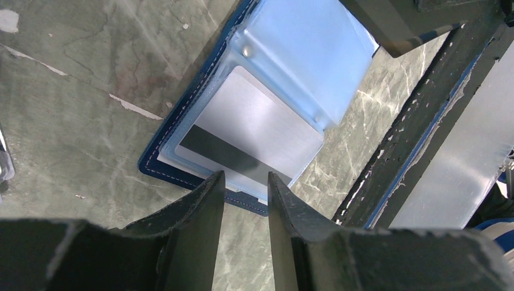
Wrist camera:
Find: distance between gripper tips and the thin silver-grey credit card located at (248,139).

About 2.2 cm

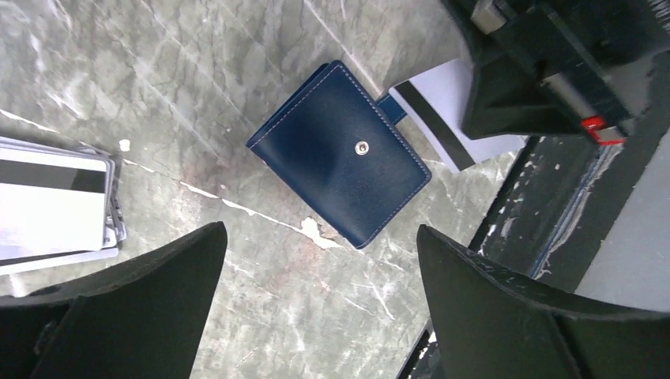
Find: distance between gripper tips and the navy card holder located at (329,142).

About 8.2 cm

